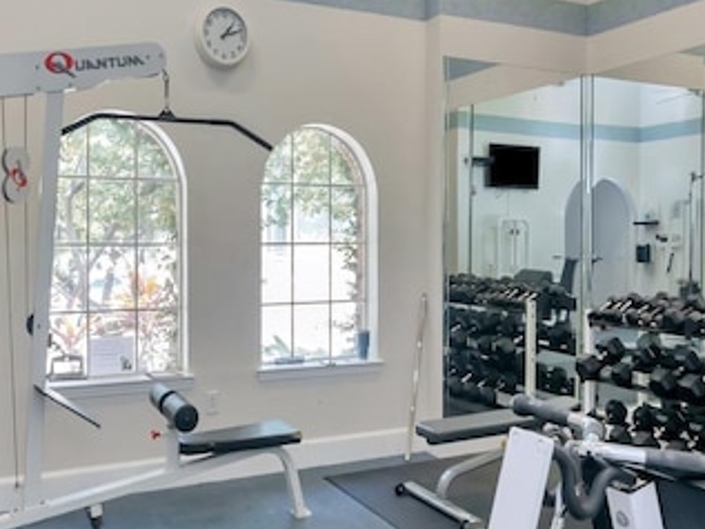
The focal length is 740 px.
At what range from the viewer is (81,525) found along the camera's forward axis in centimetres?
332

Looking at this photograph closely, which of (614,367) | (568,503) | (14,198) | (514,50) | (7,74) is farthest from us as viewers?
(514,50)

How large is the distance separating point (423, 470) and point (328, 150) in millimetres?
1915

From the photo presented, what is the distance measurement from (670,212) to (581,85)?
0.97 metres

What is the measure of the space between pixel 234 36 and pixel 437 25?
1273 mm

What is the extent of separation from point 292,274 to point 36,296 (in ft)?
5.78

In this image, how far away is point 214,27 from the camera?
12.5ft

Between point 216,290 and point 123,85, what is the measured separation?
116 cm

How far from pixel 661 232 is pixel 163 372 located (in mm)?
3069

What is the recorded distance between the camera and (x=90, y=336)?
150 inches

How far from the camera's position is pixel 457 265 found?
4553mm

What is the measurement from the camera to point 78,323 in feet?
12.4

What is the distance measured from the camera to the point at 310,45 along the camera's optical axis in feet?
13.5

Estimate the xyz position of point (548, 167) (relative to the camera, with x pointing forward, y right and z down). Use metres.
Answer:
(4.77, 1.24, -0.63)

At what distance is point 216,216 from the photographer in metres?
3.92

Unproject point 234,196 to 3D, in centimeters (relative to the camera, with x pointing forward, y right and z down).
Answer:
(396, -64, -37)

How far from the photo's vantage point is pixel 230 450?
3174mm

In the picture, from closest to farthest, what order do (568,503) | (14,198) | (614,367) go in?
(568,503) → (14,198) → (614,367)

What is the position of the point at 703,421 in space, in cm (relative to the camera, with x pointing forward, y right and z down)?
(357, 163, 72)

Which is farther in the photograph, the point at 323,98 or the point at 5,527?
the point at 323,98

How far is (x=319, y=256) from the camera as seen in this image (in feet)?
14.5

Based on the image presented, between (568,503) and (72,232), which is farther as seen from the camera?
(72,232)

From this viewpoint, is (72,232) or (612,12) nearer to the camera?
(72,232)
